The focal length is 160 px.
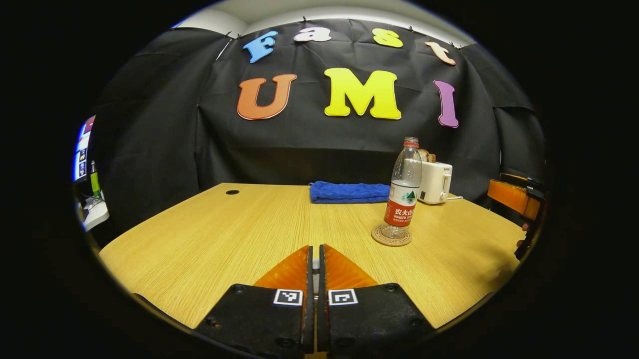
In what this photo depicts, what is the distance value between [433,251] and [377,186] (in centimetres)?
41.1

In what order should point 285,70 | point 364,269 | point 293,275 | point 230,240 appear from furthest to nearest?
point 285,70, point 230,240, point 364,269, point 293,275

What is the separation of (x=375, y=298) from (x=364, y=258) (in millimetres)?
194

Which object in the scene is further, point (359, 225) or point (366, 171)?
point (366, 171)

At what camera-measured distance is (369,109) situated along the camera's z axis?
616 mm

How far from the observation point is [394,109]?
1.958 feet

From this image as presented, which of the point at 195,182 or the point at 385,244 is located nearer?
the point at 385,244

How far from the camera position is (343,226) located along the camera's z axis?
1.143 ft

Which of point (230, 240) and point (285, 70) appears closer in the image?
point (230, 240)

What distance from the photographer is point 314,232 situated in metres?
0.320

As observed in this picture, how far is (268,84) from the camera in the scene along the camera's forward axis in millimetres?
633

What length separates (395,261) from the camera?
0.214 meters

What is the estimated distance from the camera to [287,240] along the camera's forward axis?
0.282 metres

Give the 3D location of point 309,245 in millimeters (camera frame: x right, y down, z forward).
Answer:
(-15, 129, 273)

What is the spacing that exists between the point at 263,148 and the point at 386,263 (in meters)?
0.674

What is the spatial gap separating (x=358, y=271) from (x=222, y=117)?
2.933 feet

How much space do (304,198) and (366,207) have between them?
20.5 cm

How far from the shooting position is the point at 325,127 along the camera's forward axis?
65.1cm

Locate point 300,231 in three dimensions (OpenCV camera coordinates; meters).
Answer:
(-0.037, 0.115, 0.323)

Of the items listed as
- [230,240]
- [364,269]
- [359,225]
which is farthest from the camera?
[359,225]

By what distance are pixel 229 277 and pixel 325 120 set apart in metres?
0.688

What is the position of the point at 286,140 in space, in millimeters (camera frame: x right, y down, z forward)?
(-138, -212, 669)

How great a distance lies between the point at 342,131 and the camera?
64.9 centimetres
